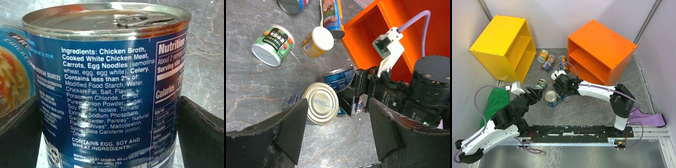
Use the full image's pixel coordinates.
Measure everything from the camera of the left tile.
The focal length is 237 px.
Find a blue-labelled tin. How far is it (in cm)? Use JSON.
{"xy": [108, 101], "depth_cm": 9.9}
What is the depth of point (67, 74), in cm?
9.7
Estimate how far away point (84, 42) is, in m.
0.090
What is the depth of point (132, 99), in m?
0.100
